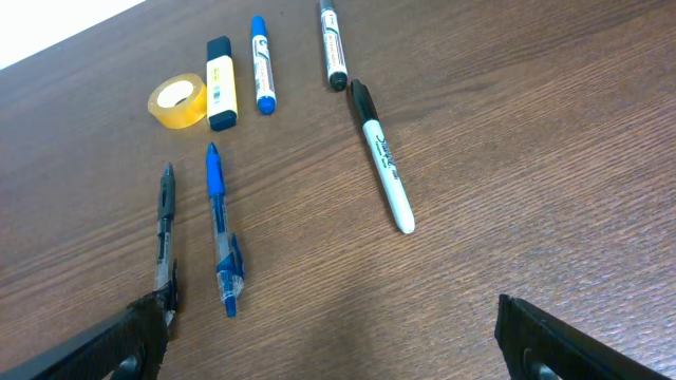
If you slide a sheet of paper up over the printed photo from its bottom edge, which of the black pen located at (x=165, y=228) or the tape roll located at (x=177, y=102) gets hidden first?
the black pen
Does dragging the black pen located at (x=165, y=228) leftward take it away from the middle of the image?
yes
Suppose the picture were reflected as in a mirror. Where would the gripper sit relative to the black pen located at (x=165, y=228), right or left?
left
